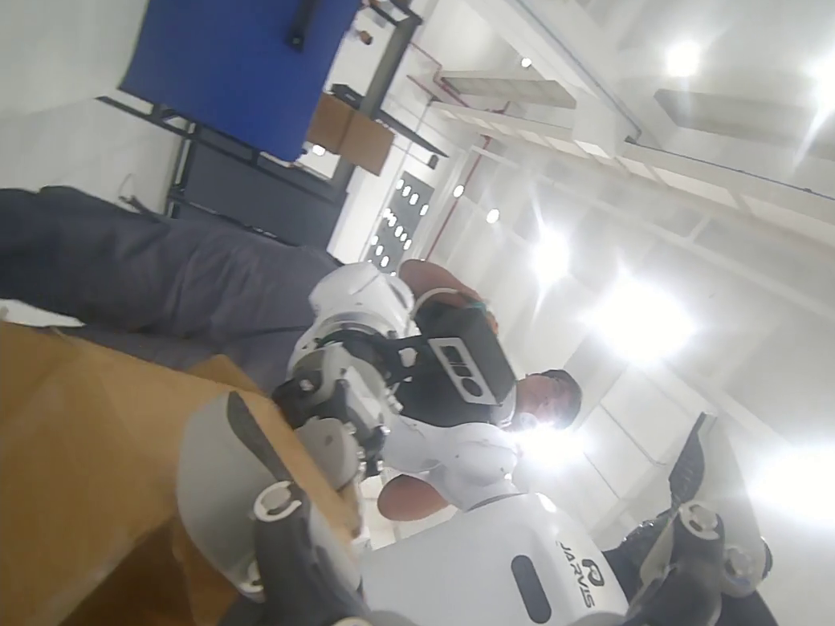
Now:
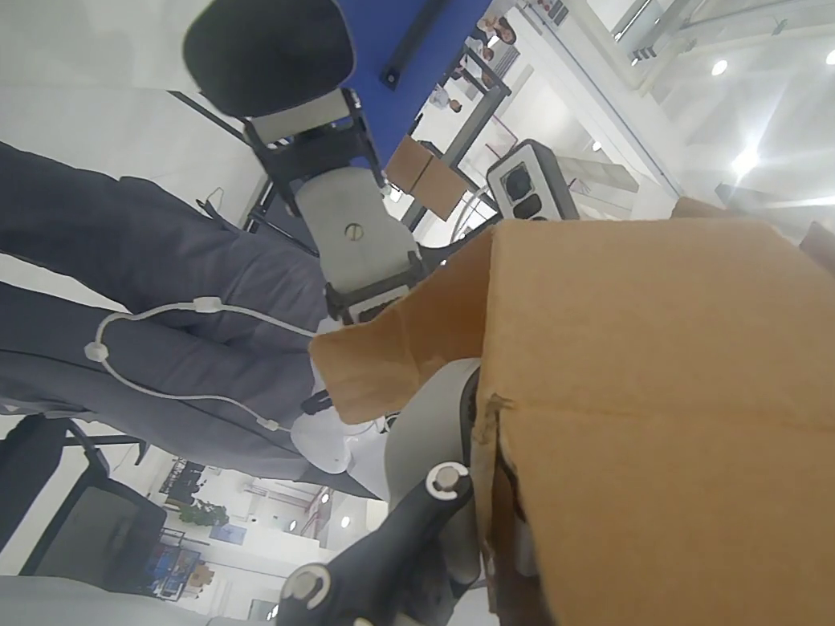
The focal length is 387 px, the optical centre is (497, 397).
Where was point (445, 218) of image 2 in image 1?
[377, 172]
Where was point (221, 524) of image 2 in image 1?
hidden
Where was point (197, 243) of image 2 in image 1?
[133, 242]
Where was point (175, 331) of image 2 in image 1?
[133, 335]
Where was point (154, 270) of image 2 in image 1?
[97, 277]
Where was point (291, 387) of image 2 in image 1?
[261, 369]
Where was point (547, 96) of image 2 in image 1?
[465, 13]
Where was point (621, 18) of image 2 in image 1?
out of view
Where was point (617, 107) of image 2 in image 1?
[540, 18]
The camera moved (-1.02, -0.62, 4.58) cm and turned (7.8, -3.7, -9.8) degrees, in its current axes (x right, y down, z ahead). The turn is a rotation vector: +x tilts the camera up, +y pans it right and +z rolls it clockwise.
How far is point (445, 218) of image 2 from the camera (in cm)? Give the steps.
In image 1: (377, 172)
Lens distortion: small
With the camera's turn undone = (377, 172) rotated by (-7.8, 3.7, 9.8) degrees = (443, 227)
Disparity in y = 227 - 218 = 9 px, too small to triangulate
Estimated depth ≈ 71.8 cm
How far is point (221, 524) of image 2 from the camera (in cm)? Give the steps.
In image 1: hidden, so can't triangulate
Estimated depth ≈ 436.9 cm
